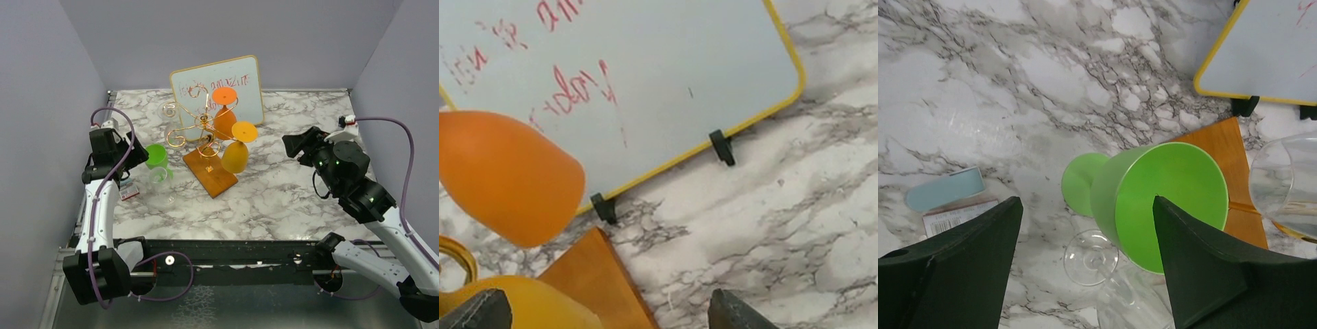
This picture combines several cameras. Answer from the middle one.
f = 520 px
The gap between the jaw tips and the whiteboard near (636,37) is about 417 millimeters.
